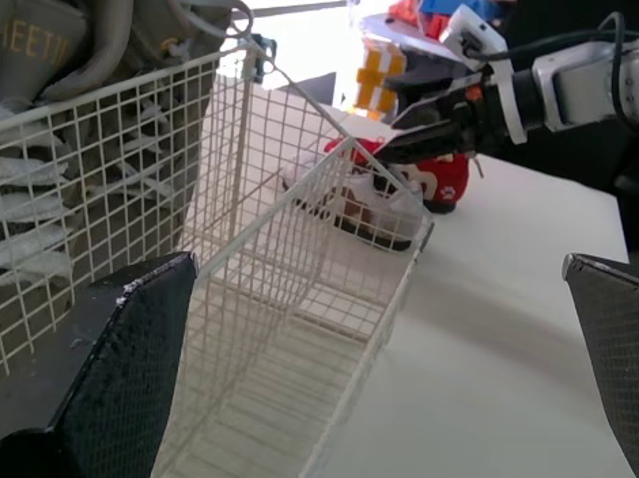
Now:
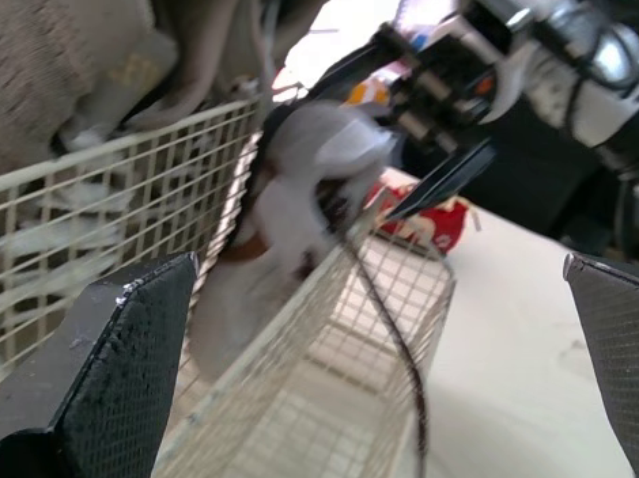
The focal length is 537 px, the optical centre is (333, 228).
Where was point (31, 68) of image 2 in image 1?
out of view
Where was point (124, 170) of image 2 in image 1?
[47, 141]
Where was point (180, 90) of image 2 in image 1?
[91, 58]
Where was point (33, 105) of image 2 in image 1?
out of view
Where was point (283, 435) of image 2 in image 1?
[270, 389]
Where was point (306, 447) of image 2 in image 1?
[293, 399]
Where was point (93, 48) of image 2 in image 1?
out of view
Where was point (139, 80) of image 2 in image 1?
[43, 51]
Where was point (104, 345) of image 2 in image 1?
on the gripper
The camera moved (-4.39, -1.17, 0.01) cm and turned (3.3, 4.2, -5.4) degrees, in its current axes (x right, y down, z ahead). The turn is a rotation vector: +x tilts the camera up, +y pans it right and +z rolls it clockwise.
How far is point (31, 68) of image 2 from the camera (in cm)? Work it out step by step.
Same point in image 1: out of view, so can't triangulate
Depth: about 14.6 cm
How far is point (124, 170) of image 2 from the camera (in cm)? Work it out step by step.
Same point in image 1: (47, 141)
Lens distortion: small
With the camera's turn undone = (47, 141) rotated by (-3.3, -4.2, 5.4) degrees = (6, 140)
Disparity in x = 6 - 124 = -118 px
Pixels from centre = 6 - 333 = -327 px
Depth = (focal length * move right - pixels from centre * move ahead) / disparity = (537 * (-4.39) - (-327) * 0.01) / (-118) = (-2357.43 - (-3.27)) / (-118) = -2354.16 / (-118) = 20.0 cm
